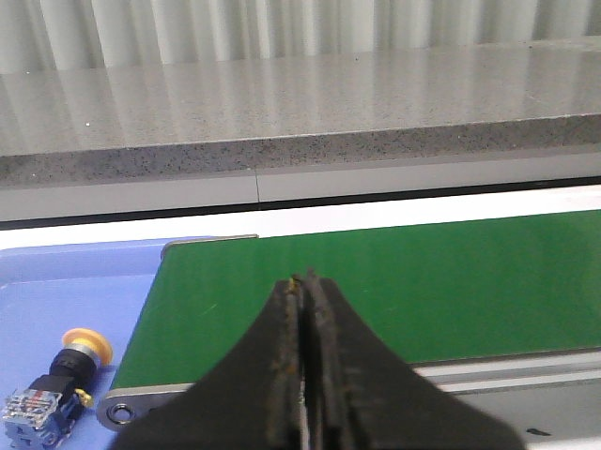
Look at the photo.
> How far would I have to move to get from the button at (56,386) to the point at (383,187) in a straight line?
The 3D distance between the button at (56,386) and the point at (383,187) comes to 41.0 cm.
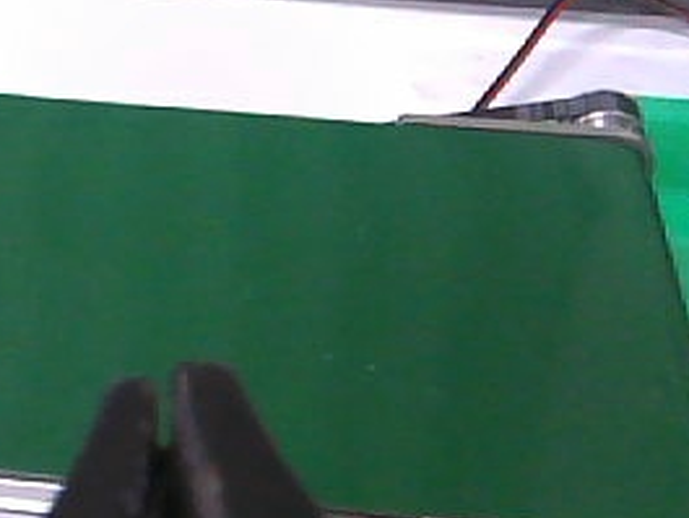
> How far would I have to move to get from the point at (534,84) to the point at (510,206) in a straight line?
The 3D distance between the point at (534,84) and the point at (510,206) comes to 17.5 cm.
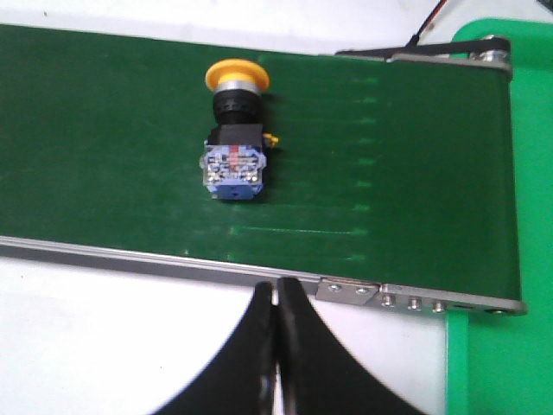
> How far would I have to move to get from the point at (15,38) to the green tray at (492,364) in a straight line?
The 3D distance between the point at (15,38) and the green tray at (492,364) comes to 39.6 cm.
